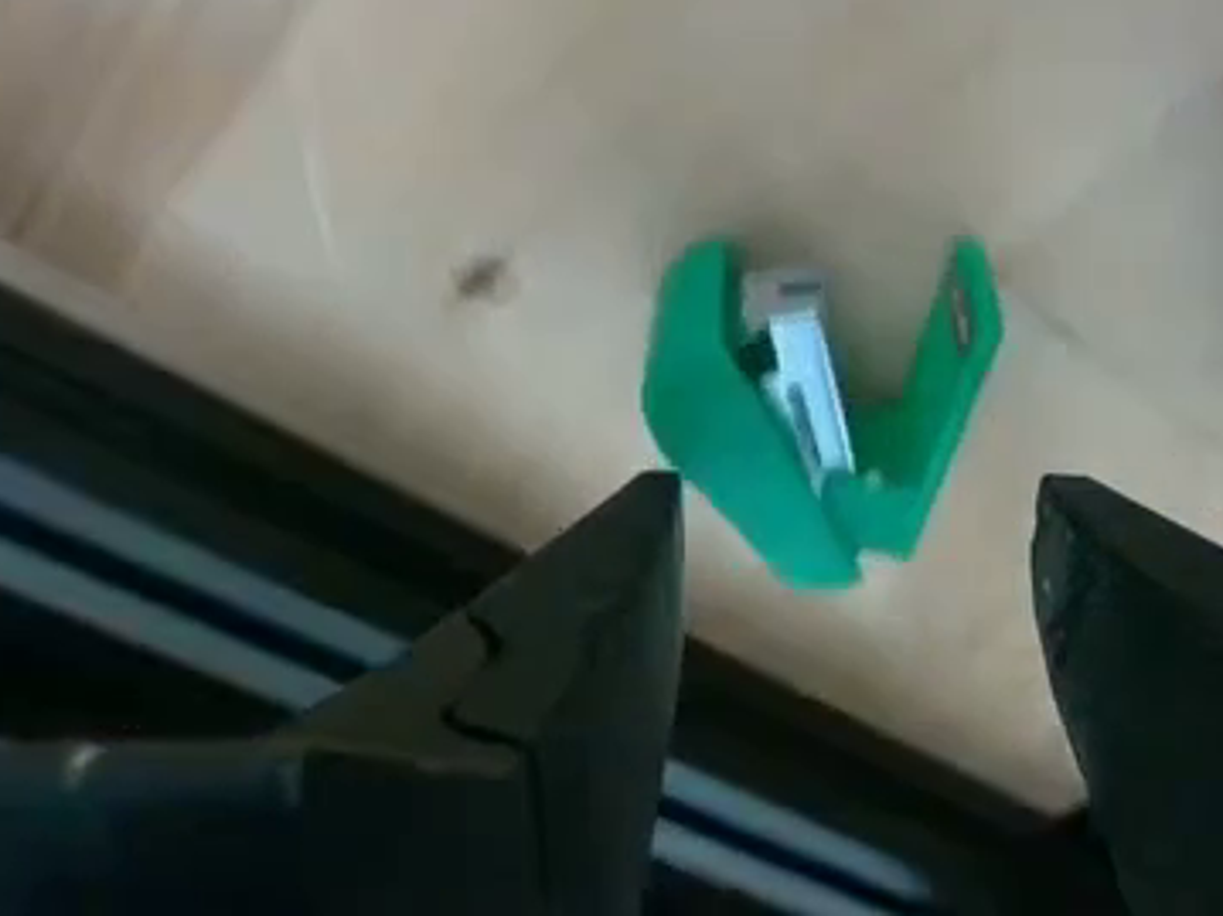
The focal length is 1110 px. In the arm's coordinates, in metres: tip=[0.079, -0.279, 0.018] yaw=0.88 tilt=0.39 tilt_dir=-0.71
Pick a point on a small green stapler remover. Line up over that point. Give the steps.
Small green stapler remover: at (822, 403)
Going straight down, the gripper lands at: (846, 453)
Offset right in the image ≈ -0.003 m
Offset up in the image ≈ 0.005 m
Image right, in the arm's axes = (cos(yaw), sin(yaw)) = (cos(0.88), sin(0.88)) = (0.637, 0.771)
Image up, in the arm's axes = (-sin(yaw), cos(yaw)) = (-0.771, 0.637)
Move = offset right · image right + offset up · image up = -0.003 · (0.637, 0.771) + 0.005 · (-0.771, 0.637) = (-0.006, 0.001) m
Target = tip + move = (0.079, -0.279) + (-0.006, 0.001) = (0.073, -0.278) m
Length of the move = √((-0.006)² + 0.001²) = 0.006 m
Lined up before moving (within 0.02 m)? 0.006 < 0.02, so yes
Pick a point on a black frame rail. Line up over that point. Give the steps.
Black frame rail: at (56, 475)
Going straight down, the gripper lands at: (846, 453)
Offset right in the image ≈ -0.088 m
Offset up in the image ≈ -0.008 m
Image right, in the arm's axes = (cos(yaw), sin(yaw)) = (cos(0.88), sin(0.88)) = (0.637, 0.771)
Image up, in the arm's axes = (-sin(yaw), cos(yaw)) = (-0.771, 0.637)
Move = offset right · image right + offset up · image up = -0.088 · (0.637, 0.771) + (-0.008) · (-0.771, 0.637) = (-0.050, -0.073) m
Target = tip + move = (0.079, -0.279) + (-0.050, -0.073) = (0.029, -0.352) m
Length of the move = √((-0.050)² + (-0.073)²) = 0.088 m
Lined up before moving (within 0.02 m)? 0.088 ≥ 0.02, so no
